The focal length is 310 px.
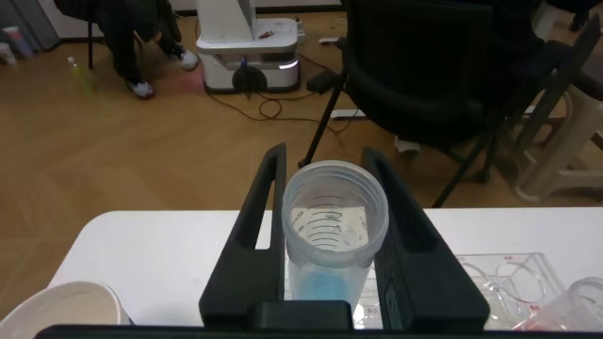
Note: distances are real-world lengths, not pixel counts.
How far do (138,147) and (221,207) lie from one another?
618 mm

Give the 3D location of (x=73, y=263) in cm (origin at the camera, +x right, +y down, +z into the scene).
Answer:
(-22.7, 9.6, 30.5)

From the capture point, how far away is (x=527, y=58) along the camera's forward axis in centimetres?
68.9

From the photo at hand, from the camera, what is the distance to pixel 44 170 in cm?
141.0

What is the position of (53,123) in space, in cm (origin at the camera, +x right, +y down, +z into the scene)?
(-134.4, -24.7, 166.4)

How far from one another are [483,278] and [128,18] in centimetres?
181.8

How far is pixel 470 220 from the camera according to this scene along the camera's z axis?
331 millimetres

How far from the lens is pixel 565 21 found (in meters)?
2.46

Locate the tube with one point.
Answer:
(335,221)

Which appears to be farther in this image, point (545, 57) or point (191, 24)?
point (191, 24)

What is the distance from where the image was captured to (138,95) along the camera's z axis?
1.79 meters

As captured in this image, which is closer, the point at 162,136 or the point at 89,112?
the point at 162,136

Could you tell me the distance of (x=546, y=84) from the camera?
2.250 ft

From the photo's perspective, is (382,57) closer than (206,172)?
Yes

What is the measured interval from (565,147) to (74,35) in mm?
3191

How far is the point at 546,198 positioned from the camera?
122.0cm

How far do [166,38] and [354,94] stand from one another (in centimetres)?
139.0

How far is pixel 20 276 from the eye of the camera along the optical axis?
1.04 meters
